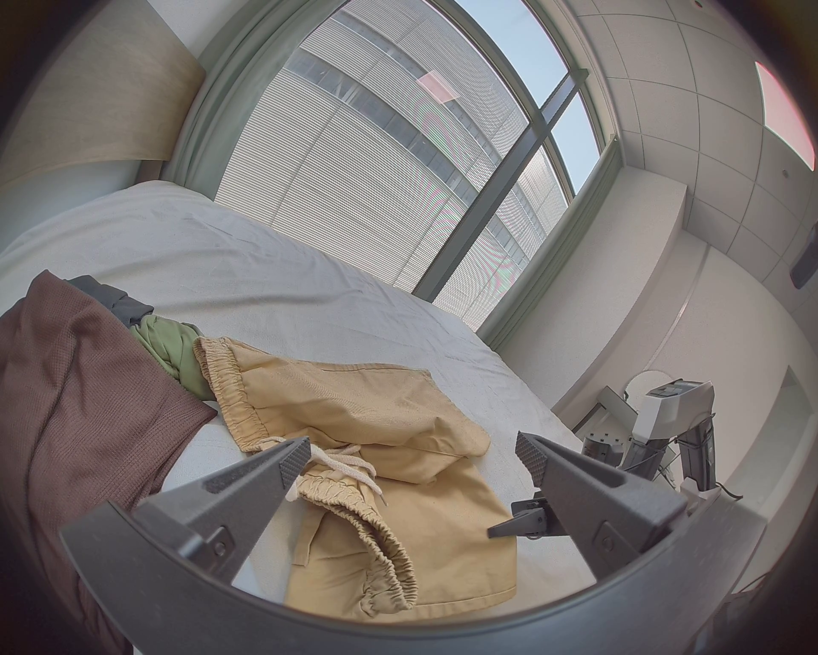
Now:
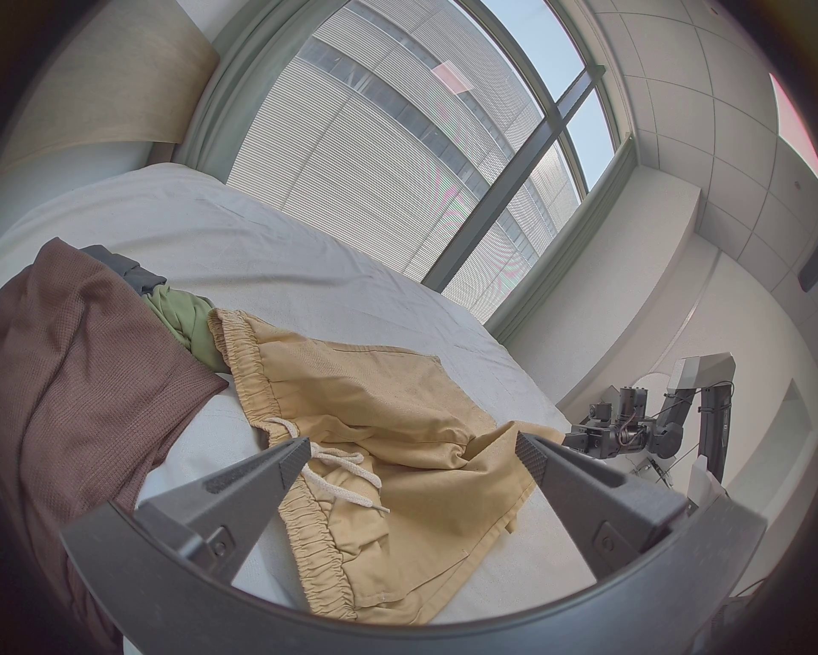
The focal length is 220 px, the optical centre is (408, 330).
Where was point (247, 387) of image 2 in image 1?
[234, 416]
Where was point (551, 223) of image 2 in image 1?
[540, 226]
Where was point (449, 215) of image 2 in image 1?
[439, 222]
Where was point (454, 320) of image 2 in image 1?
[446, 329]
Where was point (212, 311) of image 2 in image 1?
[197, 340]
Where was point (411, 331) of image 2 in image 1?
[401, 344]
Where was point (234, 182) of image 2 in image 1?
[223, 196]
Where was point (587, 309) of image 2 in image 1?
[580, 311]
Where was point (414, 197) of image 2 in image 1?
[403, 207]
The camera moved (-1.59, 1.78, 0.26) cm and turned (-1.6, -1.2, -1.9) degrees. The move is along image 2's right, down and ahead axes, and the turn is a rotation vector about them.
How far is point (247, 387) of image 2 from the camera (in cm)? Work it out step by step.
Match in image 1: (234, 416)
Lens distortion: too large to triangulate
Depth: about 15.5 cm
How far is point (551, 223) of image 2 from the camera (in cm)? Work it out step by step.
Match in image 1: (540, 226)
Lens distortion: too large to triangulate
Depth: about 152.9 cm
